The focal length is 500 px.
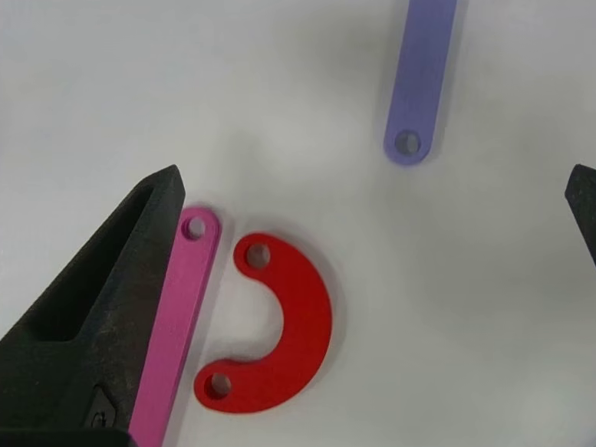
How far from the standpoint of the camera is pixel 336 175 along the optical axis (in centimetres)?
19.2

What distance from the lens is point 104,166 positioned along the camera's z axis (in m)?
0.200

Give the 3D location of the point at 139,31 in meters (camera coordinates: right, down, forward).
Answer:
(-0.063, -0.077, 0.201)

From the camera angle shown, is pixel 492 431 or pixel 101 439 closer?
pixel 101 439

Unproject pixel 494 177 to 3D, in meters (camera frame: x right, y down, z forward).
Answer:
(0.077, -0.018, 0.186)

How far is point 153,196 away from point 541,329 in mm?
152

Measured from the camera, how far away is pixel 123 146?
0.656 ft

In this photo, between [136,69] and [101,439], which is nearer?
[101,439]

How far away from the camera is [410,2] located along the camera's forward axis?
0.184 metres

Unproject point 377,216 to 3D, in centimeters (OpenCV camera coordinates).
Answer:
(3.1, -0.3, 19.0)

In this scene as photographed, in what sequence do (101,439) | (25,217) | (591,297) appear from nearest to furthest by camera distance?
(101,439)
(591,297)
(25,217)

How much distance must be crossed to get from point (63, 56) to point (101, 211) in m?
0.065

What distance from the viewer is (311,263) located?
0.187 metres

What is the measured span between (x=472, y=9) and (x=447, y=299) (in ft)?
0.379

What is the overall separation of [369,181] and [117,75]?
0.356ft

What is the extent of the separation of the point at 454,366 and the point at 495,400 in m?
0.020

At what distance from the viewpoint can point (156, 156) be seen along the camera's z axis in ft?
0.651

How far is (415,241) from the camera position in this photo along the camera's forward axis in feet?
0.618

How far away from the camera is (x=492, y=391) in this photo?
18.5 centimetres

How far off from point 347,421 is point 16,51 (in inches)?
7.70

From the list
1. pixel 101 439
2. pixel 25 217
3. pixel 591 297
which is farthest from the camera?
pixel 25 217

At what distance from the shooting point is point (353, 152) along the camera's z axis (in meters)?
0.192
